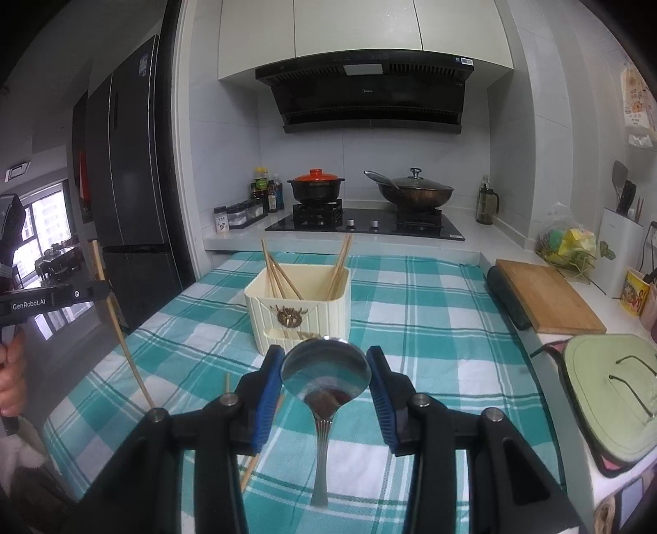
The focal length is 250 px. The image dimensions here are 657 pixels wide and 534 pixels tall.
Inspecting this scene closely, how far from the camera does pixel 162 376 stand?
378 mm

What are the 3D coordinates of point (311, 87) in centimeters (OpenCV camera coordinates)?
(-5.6, -90.1, 90.1)

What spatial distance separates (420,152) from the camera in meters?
1.10

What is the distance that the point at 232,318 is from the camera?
1.790ft

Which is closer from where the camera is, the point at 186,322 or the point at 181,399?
the point at 181,399

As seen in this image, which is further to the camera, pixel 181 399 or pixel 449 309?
pixel 449 309

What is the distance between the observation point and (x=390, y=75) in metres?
0.78

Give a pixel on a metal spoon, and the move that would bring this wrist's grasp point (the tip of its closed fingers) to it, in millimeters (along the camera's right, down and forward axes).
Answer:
(326,374), offset (0, 0, -30)

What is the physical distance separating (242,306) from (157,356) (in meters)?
0.24

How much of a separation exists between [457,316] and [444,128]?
0.97 m

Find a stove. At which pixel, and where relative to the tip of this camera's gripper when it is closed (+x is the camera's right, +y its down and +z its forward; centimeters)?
[365, 224], offset (16.4, -27.2, 84.4)

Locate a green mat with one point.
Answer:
[612,386]

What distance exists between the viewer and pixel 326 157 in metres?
1.24

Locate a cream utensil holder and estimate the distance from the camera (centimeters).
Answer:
(299,312), 37.0 centimeters

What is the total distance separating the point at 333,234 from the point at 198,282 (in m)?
0.48

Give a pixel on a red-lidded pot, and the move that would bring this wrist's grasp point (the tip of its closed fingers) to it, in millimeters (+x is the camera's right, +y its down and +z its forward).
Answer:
[315, 185], offset (-37, -443, 858)

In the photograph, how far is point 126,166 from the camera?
838mm

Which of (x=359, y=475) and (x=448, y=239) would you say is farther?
(x=448, y=239)

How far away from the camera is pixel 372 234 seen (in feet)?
2.84

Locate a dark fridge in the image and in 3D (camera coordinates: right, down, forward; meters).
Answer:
(127, 185), at (-0.961, -0.483, 0.886)

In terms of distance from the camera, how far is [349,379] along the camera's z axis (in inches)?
3.87

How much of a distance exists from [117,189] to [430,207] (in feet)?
4.97

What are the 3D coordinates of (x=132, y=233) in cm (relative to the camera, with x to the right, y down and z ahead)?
(-99.5, -26.4, 101.1)
